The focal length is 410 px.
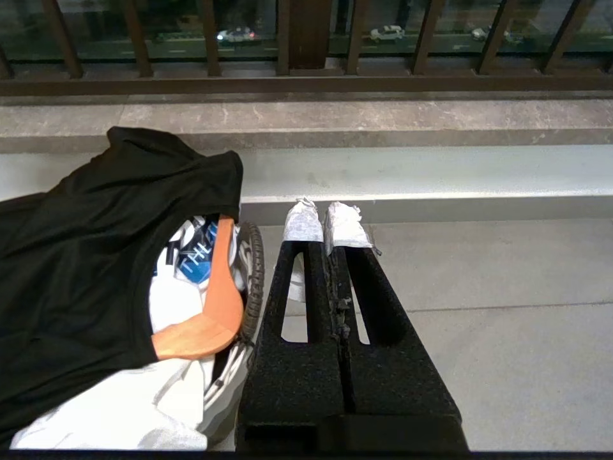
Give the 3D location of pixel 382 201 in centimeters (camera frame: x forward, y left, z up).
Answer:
(95.0, -17.0, 6.7)

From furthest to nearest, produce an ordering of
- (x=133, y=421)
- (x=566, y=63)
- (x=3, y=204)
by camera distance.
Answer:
(x=566, y=63) → (x=3, y=204) → (x=133, y=421)

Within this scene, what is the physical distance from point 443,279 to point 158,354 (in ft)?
2.25

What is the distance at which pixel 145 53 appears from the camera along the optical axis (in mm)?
737

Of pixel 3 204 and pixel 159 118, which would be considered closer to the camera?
pixel 3 204

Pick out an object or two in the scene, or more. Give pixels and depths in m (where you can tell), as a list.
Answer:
- laundry basket (256,268)
- orange hanger (214,307)
- black garment (35,275): 0.406 m

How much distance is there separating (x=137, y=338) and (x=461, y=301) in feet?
2.26

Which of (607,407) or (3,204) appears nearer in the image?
(3,204)

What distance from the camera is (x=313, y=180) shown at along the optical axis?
90.8cm

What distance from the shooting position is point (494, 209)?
38.94 inches

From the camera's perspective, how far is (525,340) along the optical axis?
0.82 m

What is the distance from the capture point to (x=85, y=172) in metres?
0.52

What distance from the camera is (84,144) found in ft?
2.48

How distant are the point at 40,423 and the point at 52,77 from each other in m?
0.67

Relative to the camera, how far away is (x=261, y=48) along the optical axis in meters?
0.79

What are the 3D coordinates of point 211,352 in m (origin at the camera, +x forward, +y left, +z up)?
(0.379, 0.088, -0.112)

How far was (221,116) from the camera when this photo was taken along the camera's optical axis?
2.585 feet

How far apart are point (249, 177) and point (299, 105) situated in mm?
184
